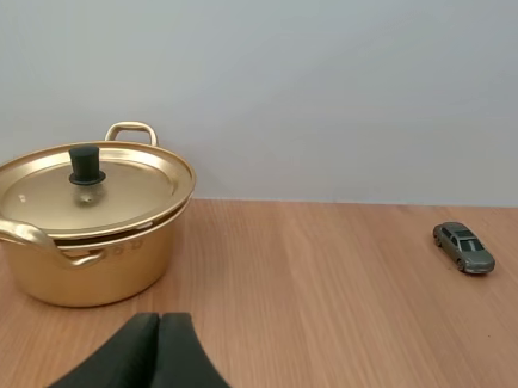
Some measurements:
**I'd like to know the width of the round golden metal pot. Answer in cm.**
Something like 14.5 cm.

**How far is the round golden metal pot from where the picture was taken? Answer in cm.**
It's 32.1 cm away.

**dist the round golden metal pot at pixel (x=91, y=270) to the small black knob at pixel (x=86, y=166)? Answer in cm.**
Estimated: 7.9 cm.

